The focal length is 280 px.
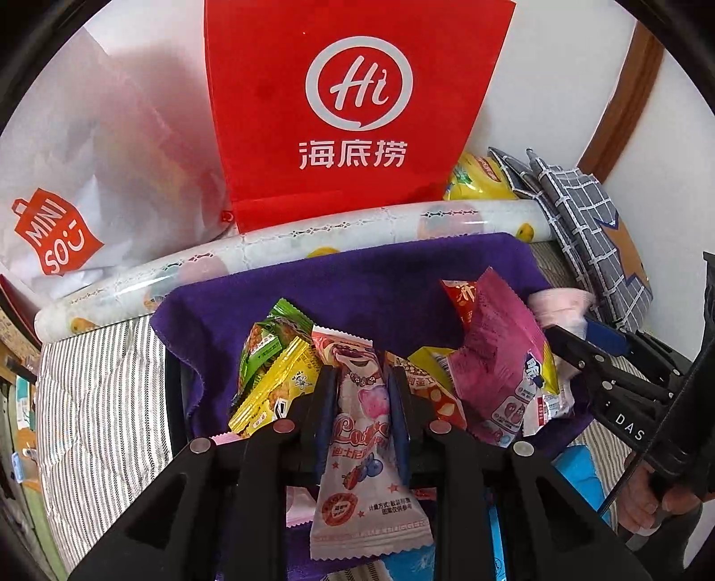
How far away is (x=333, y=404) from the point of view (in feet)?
0.318

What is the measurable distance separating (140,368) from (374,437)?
20.5 cm

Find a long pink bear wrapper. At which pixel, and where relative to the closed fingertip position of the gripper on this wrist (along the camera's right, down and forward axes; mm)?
(363, 452), offset (1, 20, -38)

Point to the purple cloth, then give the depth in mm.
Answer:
(357, 285), 226 mm

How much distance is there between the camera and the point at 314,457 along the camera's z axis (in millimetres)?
68

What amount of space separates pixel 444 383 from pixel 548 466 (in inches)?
4.43

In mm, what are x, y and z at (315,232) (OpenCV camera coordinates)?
(-38, -57, 209)

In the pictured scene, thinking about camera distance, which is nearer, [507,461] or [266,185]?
[507,461]

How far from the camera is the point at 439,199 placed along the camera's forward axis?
281 mm

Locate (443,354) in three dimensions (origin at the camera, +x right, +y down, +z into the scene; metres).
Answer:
(0.056, 0.034, 0.184)

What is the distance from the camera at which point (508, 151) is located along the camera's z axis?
0.370 metres

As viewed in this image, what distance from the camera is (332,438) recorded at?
9.4 centimetres

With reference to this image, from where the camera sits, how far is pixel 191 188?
20.1 centimetres

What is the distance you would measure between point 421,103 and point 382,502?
0.852 ft

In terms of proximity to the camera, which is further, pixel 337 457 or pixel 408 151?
pixel 408 151

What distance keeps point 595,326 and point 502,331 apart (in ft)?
0.303

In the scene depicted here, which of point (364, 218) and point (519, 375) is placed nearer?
point (519, 375)

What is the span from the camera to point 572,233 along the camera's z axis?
0.268m

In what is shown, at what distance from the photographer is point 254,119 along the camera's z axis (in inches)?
6.27
